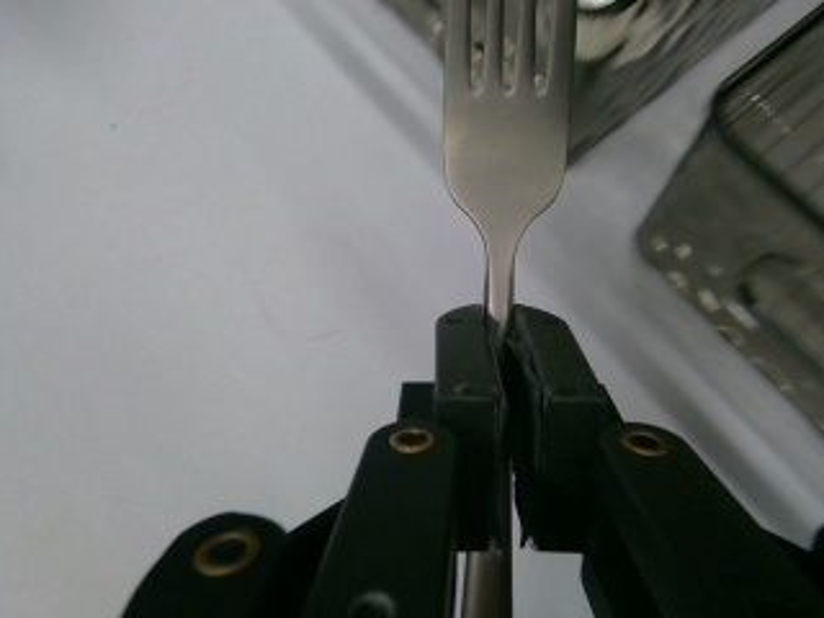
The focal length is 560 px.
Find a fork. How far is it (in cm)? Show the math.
Location: (505, 104)
Endpoints: (446, 166), (562, 172)
Apparent size = √((562 − 446)² + (172 − 166)²) = 116 px
Physical size ≈ 2.2 cm
Distance from the camera = focal length × physical size ÷ apparent size = 560 × 2.2 ÷ 116 = 10.6 cm
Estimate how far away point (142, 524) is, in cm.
18.4
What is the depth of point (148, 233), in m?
0.21
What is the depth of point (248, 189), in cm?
21.2
